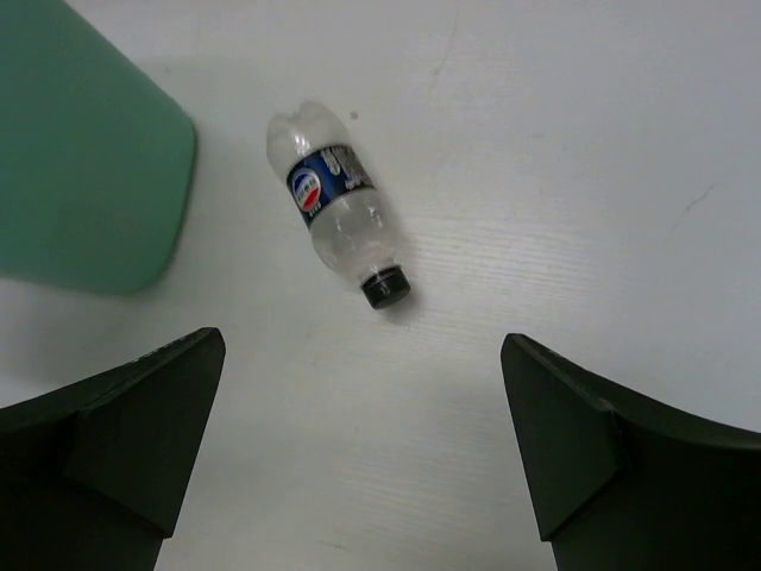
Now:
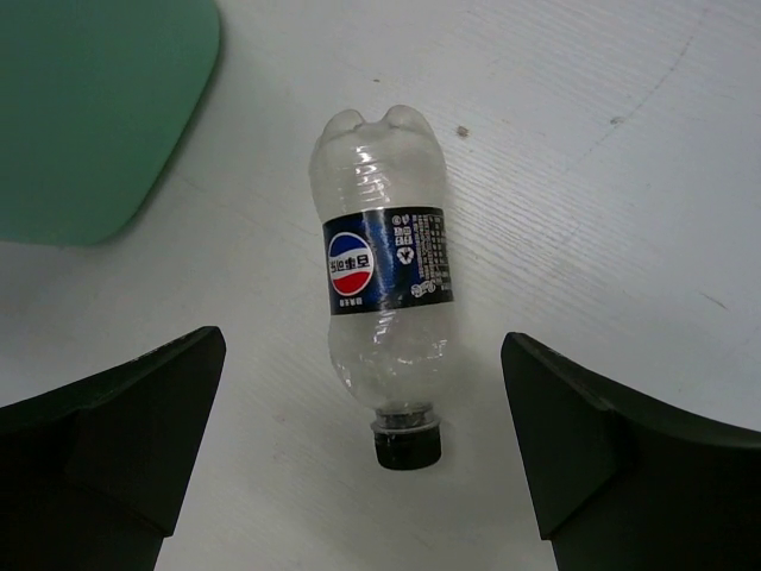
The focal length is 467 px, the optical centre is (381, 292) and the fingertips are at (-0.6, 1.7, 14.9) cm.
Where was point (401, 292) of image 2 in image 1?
[340, 189]
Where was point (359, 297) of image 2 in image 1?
[318, 203]
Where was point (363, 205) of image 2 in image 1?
[301, 156]
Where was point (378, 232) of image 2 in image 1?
[315, 163]
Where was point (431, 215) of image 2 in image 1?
[343, 148]
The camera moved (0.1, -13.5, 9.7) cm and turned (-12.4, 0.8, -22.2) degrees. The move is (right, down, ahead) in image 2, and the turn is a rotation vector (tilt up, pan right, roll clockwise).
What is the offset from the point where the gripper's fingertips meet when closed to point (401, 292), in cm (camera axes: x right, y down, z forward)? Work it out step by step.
In image 1: (340, 189)
Lens distortion: small
Without the rotation = (340, 189) rotated by (12.4, -0.8, 22.2) degrees = (396, 68)
Disparity in y = 68 - 292 = -224 px
Pixels from centre = 68 - 292 = -224 px
Depth = (focal length * move down - pixels from centre * move ahead) / disparity = (467 * (-13.5) - (-224) * 9.7) / (-224) = (-6304.5 - (-2172.8)) / (-224) = -4131.7 / (-224) = 18.4 cm
Right of the camera = (x - centre x) * depth / focal length = (401 - 381) * 18.4 / 467 = 0.8 cm
Down from the camera = (y - centre y) * depth / focal length = (292 - 292) * 18.4 / 467 = 0.0 cm
From the fingertips = (right, down, depth) - fingertips = (0.8, 0.0, 18.4) - (-0.6, 1.7, 14.9) = (1.4, -1.7, 3.5) cm
Between the fingers? no
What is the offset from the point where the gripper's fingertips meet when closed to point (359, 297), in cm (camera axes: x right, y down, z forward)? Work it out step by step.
In image 1: (318, 203)
Lens distortion: small
Without the rotation = (318, 203) rotated by (12.4, -0.8, 22.2) degrees = (368, 74)
Disparity in y = 74 - 297 = -223 px
Pixels from centre = 74 - 292 = -218 px
Depth = (focal length * move down - pixels from centre * move ahead) / disparity = (467 * (-13.5) - (-218) * 9.7) / (-223) = (-6304.5 - (-2114.6)) / (-223) = -4189.9 / (-223) = 18.8 cm
Right of the camera = (x - centre x) * depth / focal length = (359 - 381) * 18.8 / 467 = -0.9 cm
Down from the camera = (y - centre y) * depth / focal length = (297 - 292) * 18.8 / 467 = 0.2 cm
From the fingertips = (right, down, depth) - fingertips = (-0.9, 0.2, 18.8) - (-0.6, 1.7, 14.9) = (-0.3, -1.5, 3.9) cm
Between the fingers? no
